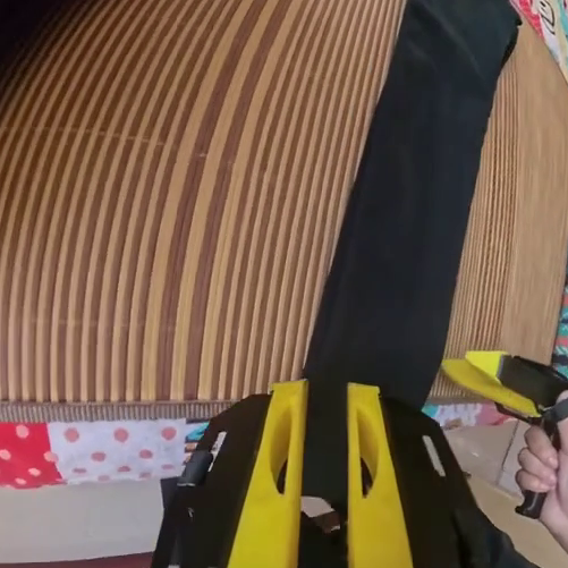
The striped bamboo mat @ (151, 177) has a depth from the camera of 196 millimetres.
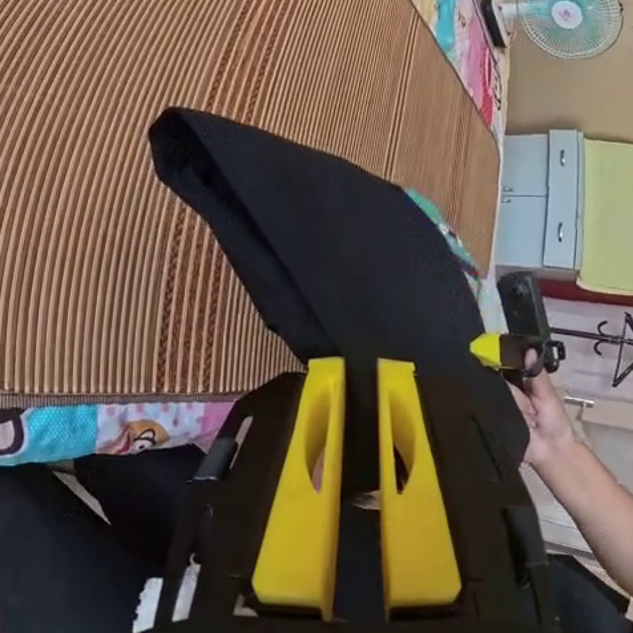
The white cabinet @ (535, 197) has a depth from the camera of 1771 millimetres.
